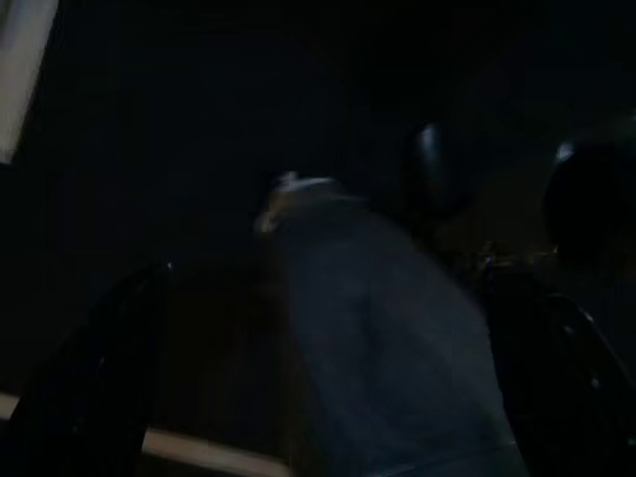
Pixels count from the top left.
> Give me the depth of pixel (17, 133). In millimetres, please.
approx. 540 mm
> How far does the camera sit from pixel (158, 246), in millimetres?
approx. 588 mm
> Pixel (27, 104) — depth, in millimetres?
approx. 536 mm
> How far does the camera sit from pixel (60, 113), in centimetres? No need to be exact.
approx. 55 cm
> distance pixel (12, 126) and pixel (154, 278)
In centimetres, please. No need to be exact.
approx. 55 cm
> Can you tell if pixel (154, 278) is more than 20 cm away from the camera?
no
